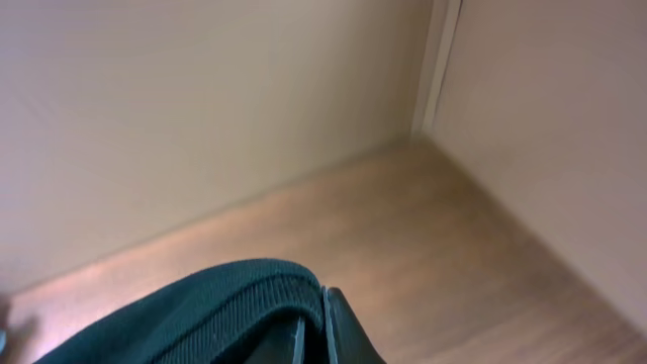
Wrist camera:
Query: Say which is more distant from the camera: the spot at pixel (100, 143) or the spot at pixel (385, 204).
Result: the spot at pixel (385, 204)
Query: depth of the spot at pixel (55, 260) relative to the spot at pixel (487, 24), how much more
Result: 12.6 cm
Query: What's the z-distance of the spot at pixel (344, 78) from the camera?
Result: 70.6 cm
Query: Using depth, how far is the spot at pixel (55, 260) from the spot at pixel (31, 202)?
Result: 19.0 cm
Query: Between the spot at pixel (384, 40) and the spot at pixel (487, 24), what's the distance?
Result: 19.4 cm
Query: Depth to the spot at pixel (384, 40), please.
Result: 68.0 cm
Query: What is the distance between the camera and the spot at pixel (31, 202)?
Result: 62.1 cm
